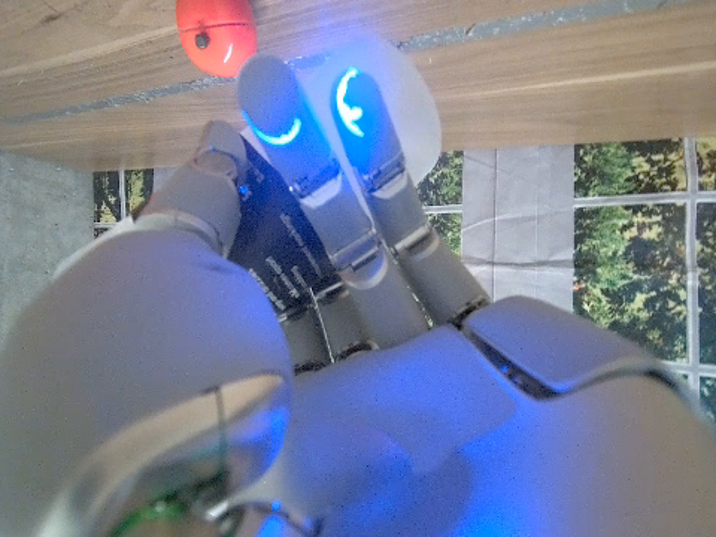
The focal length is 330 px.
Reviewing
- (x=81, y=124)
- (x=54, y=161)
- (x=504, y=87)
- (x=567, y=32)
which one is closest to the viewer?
(x=567, y=32)

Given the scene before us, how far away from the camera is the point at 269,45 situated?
310 millimetres

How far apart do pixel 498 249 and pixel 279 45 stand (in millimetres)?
385

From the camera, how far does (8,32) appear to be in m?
0.32

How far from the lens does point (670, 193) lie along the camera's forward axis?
0.45 m

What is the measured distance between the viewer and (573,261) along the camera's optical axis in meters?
0.48

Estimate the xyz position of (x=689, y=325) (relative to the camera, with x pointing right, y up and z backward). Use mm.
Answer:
(416, -67, -432)

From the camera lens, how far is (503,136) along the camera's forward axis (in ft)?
1.54

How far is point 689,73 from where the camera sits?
316 millimetres

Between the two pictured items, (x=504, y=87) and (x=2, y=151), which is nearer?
(x=504, y=87)

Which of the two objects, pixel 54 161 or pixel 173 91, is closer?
pixel 173 91

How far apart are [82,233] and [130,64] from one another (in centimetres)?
68.6

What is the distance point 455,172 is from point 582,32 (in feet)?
0.88

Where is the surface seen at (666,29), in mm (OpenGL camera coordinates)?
(233, 166, -265)

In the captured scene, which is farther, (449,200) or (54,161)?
(54,161)

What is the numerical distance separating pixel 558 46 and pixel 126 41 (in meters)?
0.40

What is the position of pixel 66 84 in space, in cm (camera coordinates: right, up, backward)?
(-36.6, 21.2, -41.2)

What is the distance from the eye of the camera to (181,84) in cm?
39.1

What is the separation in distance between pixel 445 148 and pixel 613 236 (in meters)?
0.26

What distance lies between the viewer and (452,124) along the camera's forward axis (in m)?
0.45

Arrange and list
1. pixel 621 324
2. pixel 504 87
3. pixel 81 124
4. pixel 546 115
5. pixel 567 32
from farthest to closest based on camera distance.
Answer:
1. pixel 81 124
2. pixel 621 324
3. pixel 546 115
4. pixel 504 87
5. pixel 567 32

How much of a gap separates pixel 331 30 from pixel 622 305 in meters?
0.47

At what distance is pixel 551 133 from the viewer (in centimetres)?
45.0
